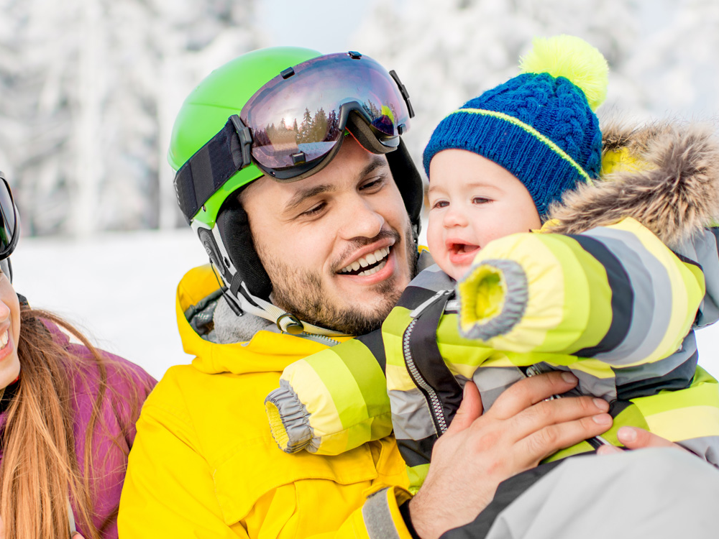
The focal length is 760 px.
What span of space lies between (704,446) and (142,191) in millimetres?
25109

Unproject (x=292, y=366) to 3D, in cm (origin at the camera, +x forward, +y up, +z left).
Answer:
(212, -27, 19)

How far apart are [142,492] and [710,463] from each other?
5.34 ft

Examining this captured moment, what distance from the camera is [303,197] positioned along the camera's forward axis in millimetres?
2516

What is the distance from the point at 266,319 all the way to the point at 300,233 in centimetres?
36

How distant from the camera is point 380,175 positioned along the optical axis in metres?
2.67

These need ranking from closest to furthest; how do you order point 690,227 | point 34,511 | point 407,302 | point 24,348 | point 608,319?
point 608,319
point 690,227
point 407,302
point 34,511
point 24,348

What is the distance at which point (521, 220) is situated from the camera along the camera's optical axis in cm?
212

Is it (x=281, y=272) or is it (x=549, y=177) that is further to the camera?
(x=281, y=272)

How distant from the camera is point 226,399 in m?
2.41

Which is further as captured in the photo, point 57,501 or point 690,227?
point 57,501

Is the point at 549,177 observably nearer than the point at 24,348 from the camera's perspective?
Yes

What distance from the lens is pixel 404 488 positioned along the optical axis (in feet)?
7.37

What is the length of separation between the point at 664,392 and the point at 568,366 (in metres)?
0.25

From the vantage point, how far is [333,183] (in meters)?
2.54

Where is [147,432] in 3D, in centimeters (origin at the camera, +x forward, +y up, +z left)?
(251, -54, 71)

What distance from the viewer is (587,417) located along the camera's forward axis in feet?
6.02

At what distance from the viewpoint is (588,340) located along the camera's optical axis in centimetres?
137

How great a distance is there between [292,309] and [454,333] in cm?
91

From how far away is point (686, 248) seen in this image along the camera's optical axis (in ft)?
5.62

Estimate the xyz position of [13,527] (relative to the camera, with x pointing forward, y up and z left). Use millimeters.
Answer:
(2451, -843, 1132)

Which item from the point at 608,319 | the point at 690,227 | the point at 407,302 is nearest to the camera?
the point at 608,319

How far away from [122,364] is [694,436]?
2155 mm
